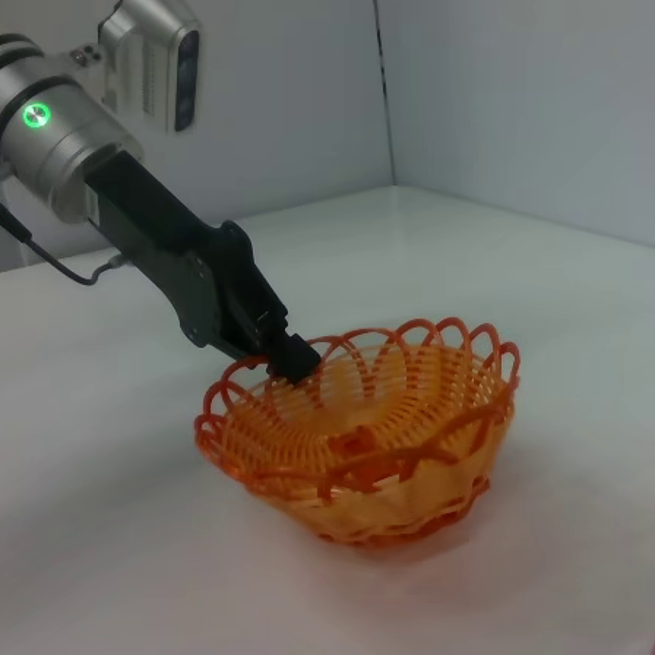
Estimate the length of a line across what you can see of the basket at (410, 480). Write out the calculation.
Actual size ≈ 12.3 cm
Edge pixels: (216, 464), (511, 414)
Size in pixels = √((511 - 216)² + (464 - 414)²) = 299 px
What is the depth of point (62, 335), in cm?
63.5
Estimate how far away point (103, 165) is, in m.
0.390
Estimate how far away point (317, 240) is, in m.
0.816
